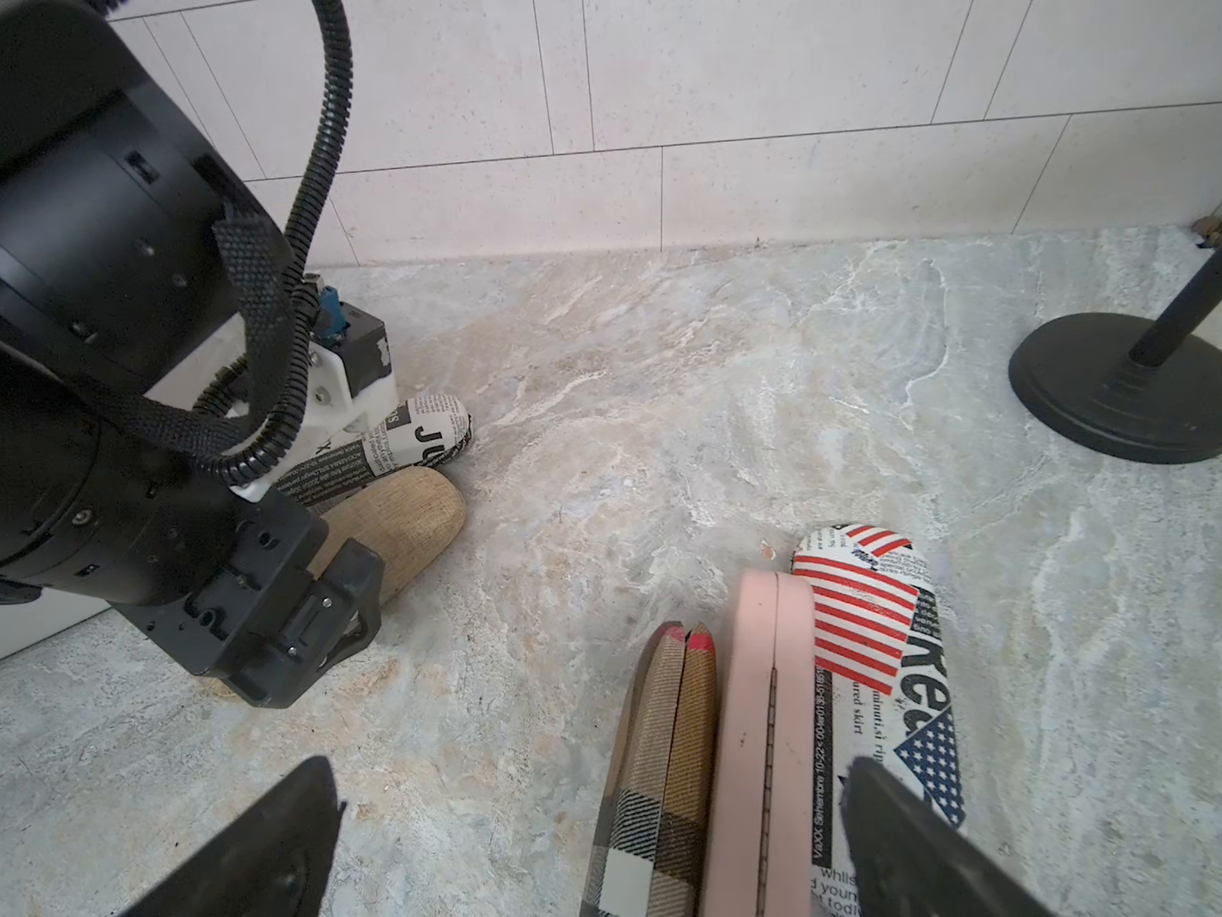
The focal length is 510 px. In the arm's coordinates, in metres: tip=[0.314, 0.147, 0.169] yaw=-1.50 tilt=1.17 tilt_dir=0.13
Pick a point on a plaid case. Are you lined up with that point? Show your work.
Plaid case: pixel (664, 755)
Where the gripper would land if lowered vertically: (627, 857)
Offset right in the image ≈ 0.016 m
Offset up in the image ≈ 0.029 m
Image right, in the arm's axes = (cos(yaw), sin(yaw)) = (cos(-1.50), sin(-1.50)) = (0.071, -0.997)
Image up, in the arm's axes = (-sin(yaw), cos(yaw)) = (0.997, 0.071)
Move = offset right * image right + offset up * image up = 0.016 * (0.071, -0.997) + 0.029 * (0.997, 0.071) = (0.030, -0.014) m
New position = tip + move = (0.314, 0.147) + (0.030, -0.014) = (0.344, 0.133) m
Length of the move = sqrt(0.030^2 + (-0.014)^2) = 0.033 m
Lined up (within 0.02 m)? 0.033 >= 0.02, so no
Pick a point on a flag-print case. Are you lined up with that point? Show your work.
Flag-print case: pixel (871, 635)
Where the gripper would land if lowered vertically: (627, 857)
Offset right in the image ≈ 0.111 m
Offset up in the image ≈ 0.077 m
Image right, in the arm's axes = (cos(yaw), sin(yaw)) = (cos(-1.50), sin(-1.50)) = (0.071, -0.997)
Image up, in the arm's axes = (-sin(yaw), cos(yaw)) = (0.997, 0.071)
Move = offset right * image right + offset up * image up = 0.111 * (0.071, -0.997) + 0.077 * (0.997, 0.071) = (0.085, -0.105) m
New position = tip + move = (0.314, 0.147) + (0.085, -0.105) = (0.399, 0.042) m
Length of the move = sqrt(0.085^2 + (-0.105)^2) = 0.135 m
Lined up (within 0.02 m)? 0.135 >= 0.02, so no
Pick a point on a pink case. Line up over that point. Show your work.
Pink case: pixel (760, 715)
Where the gripper would land if lowered vertically: (627, 857)
Offset right in the image ≈ 0.051 m
Offset up in the image ≈ 0.038 m
Image right, in the arm's axes = (cos(yaw), sin(yaw)) = (cos(-1.50), sin(-1.50)) = (0.071, -0.997)
Image up, in the arm's axes = (-sin(yaw), cos(yaw)) = (0.997, 0.071)
Move = offset right * image right + offset up * image up = 0.051 * (0.071, -0.997) + 0.038 * (0.997, 0.071) = (0.042, -0.048) m
New position = tip + move = (0.314, 0.147) + (0.042, -0.048) = (0.356, 0.099) m
Length of the move = sqrt(0.042^2 + (-0.048)^2) = 0.064 m
Lined up before moving (within 0.02 m)? 0.064 >= 0.02, so no
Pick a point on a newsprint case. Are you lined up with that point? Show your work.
Newsprint case: pixel (418, 432)
Where the gripper would land if lowered vertically: (627, 857)
Offset right in the image ≈ -0.127 m
Offset up in the image ≈ 0.220 m
Image right, in the arm's axes = (cos(yaw), sin(yaw)) = (cos(-1.50), sin(-1.50)) = (0.071, -0.997)
Image up, in the arm's axes = (-sin(yaw), cos(yaw)) = (0.997, 0.071)
Move = offset right * image right + offset up * image up = -0.127 * (0.071, -0.997) + 0.220 * (0.997, 0.071) = (0.210, 0.142) m
New position = tip + move = (0.314, 0.147) + (0.210, 0.142) = (0.524, 0.289) m
Length of the move = sqrt(0.210^2 + 0.142^2) = 0.254 m
Lined up (within 0.02 m)? 0.254 >= 0.02, so no
